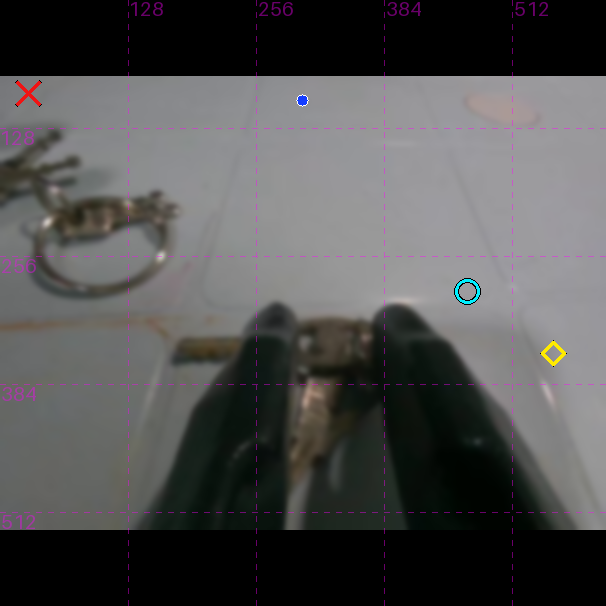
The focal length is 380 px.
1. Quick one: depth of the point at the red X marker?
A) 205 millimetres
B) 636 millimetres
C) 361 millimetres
A) 205 millimetres
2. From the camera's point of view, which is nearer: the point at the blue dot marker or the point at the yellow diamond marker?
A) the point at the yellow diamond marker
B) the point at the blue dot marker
A) the point at the yellow diamond marker
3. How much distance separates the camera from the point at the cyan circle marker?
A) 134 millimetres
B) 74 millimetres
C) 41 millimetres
A) 134 millimetres
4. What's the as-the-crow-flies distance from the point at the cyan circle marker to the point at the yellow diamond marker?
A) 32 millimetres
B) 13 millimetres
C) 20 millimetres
A) 32 millimetres
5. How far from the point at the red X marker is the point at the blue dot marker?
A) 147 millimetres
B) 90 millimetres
A) 147 millimetres
